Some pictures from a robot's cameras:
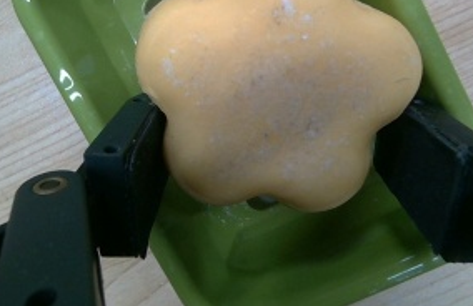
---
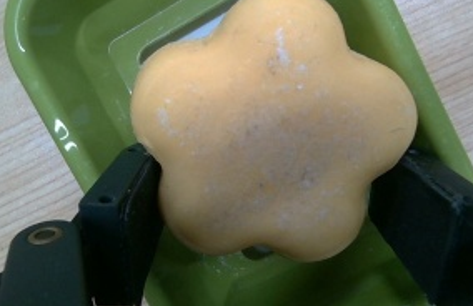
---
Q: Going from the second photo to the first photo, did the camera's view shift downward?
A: Yes
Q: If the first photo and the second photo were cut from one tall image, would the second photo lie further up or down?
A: Up
